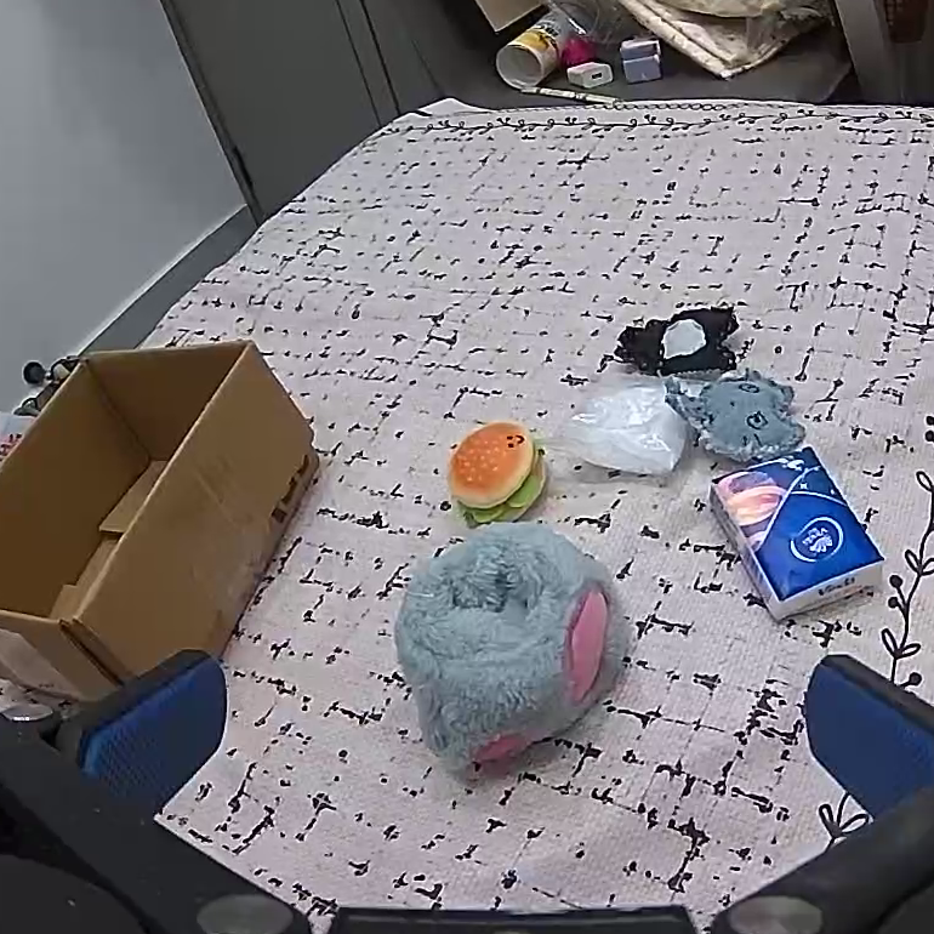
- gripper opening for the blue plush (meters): 0.095
